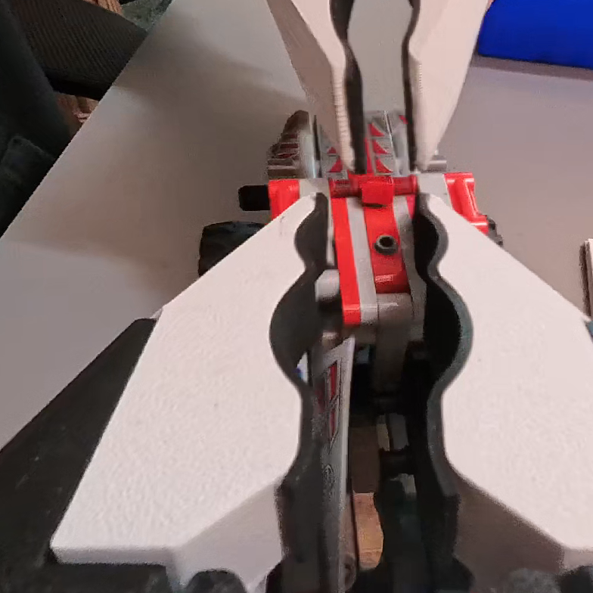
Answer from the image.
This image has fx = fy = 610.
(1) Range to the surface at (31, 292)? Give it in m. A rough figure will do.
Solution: 0.28
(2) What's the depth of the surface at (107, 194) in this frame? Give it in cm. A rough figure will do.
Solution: 31
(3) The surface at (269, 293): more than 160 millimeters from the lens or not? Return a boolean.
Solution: False
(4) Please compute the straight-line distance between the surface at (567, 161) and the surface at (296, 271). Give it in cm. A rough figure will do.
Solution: 27
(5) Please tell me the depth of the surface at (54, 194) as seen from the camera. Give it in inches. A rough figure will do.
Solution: 12
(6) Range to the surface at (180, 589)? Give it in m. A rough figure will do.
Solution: 0.07
